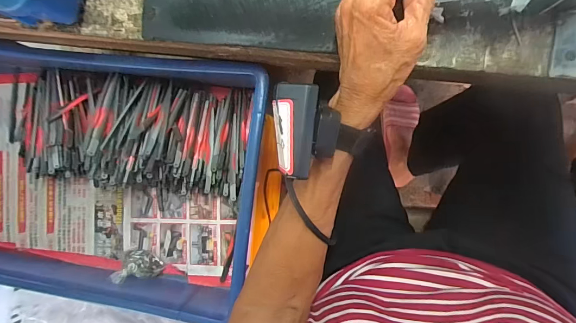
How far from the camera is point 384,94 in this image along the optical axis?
251mm

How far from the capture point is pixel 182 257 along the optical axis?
0.435 metres

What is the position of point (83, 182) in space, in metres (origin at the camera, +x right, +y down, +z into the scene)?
(-0.268, 0.027, 0.440)

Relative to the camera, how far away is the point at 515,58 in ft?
0.960

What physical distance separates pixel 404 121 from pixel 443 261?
56.8cm

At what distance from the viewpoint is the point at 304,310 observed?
0.967 ft

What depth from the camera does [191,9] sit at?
306mm

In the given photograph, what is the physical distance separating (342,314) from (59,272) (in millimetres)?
342

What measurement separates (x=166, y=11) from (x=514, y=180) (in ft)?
1.488

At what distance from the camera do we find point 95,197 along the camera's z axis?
1.455 ft

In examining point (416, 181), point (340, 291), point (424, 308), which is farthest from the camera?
point (416, 181)

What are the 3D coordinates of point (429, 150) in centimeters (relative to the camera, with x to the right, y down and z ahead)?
(31.4, -2.5, 76.3)

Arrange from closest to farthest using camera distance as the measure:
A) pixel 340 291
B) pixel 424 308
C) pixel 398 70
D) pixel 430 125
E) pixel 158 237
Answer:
pixel 398 70 < pixel 424 308 < pixel 340 291 < pixel 158 237 < pixel 430 125

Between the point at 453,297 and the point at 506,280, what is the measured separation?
7.4 centimetres

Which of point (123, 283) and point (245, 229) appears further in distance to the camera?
point (123, 283)

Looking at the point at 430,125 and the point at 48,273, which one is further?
the point at 430,125

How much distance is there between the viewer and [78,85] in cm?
41.3

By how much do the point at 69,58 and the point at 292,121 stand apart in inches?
11.85

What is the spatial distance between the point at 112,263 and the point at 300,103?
34.8 centimetres

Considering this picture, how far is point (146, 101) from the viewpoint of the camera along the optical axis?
0.402m

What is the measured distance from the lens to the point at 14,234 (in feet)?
1.465

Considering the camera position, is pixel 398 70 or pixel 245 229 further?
pixel 245 229

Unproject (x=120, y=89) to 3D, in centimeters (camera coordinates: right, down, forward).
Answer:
(-20.2, -8.7, 40.4)
